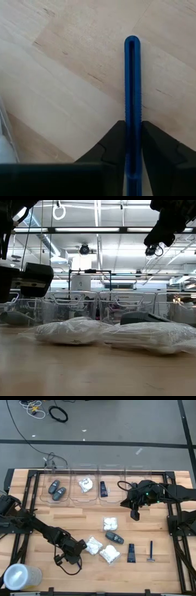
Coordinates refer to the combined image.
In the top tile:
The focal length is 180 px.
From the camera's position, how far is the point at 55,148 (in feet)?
0.38

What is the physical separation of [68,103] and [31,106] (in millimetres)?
25

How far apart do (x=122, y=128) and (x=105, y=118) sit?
2.3 centimetres

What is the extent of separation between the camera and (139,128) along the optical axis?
0.10m

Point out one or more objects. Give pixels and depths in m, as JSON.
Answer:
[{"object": "thin blue razor", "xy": [132, 81], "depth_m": 0.106}]

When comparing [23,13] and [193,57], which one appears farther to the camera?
[23,13]

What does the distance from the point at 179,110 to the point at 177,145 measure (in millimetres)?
44

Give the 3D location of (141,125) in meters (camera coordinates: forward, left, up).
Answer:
(0.106, -0.027, -0.017)

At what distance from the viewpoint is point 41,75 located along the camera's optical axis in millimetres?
124

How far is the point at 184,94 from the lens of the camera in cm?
10.8

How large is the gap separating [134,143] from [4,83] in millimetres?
96

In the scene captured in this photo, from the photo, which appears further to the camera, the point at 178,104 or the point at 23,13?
the point at 23,13

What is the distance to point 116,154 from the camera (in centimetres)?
6.5

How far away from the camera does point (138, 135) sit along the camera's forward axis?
0.342 feet

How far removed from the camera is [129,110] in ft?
0.34

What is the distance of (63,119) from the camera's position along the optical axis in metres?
0.12

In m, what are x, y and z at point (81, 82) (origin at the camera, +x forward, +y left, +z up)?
(0.120, 0.011, 0.010)

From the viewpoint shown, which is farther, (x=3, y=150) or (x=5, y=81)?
(x=5, y=81)
